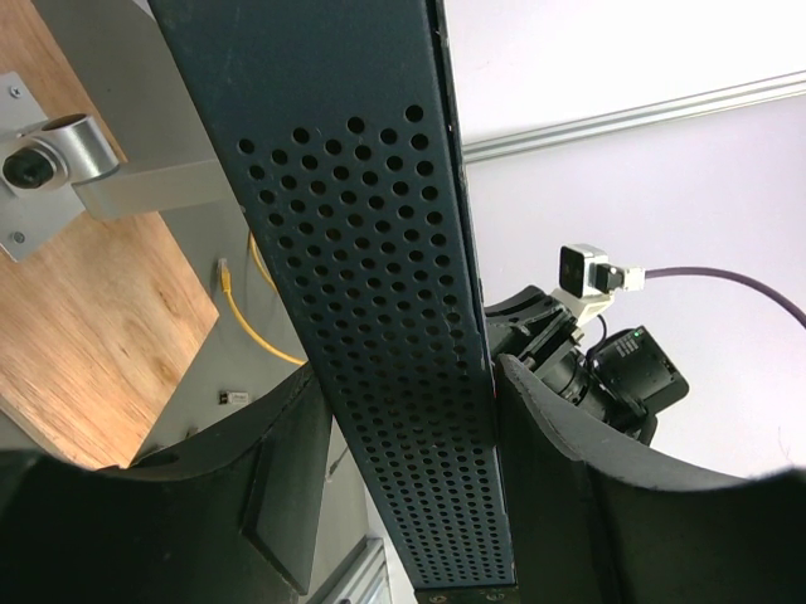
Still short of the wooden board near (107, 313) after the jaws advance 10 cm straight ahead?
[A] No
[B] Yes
B
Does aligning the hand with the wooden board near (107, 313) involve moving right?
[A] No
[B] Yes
A
